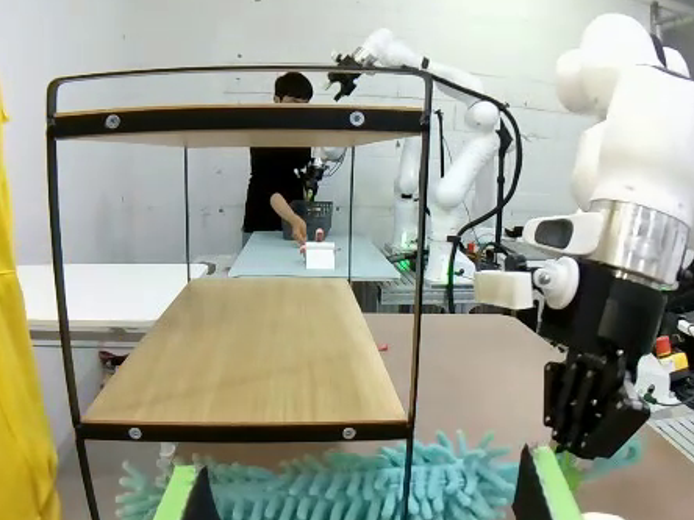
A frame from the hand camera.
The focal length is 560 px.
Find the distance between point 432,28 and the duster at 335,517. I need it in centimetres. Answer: I get 372.5 cm.
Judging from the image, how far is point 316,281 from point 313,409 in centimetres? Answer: Best guess: 35.5 cm.
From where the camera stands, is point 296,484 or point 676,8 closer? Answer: That's point 296,484.
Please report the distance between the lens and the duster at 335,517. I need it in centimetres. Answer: 33.5 cm.
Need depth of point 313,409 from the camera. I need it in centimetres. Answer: Point 313,409 sits about 33.1 cm away.
